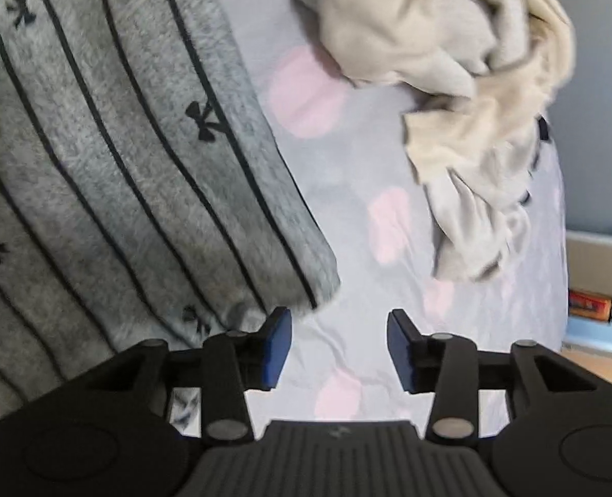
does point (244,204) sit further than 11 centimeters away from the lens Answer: yes
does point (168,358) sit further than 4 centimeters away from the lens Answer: yes
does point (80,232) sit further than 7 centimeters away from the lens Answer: yes
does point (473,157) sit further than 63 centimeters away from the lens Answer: no
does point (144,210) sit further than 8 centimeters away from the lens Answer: yes
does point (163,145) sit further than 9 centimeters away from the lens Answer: yes
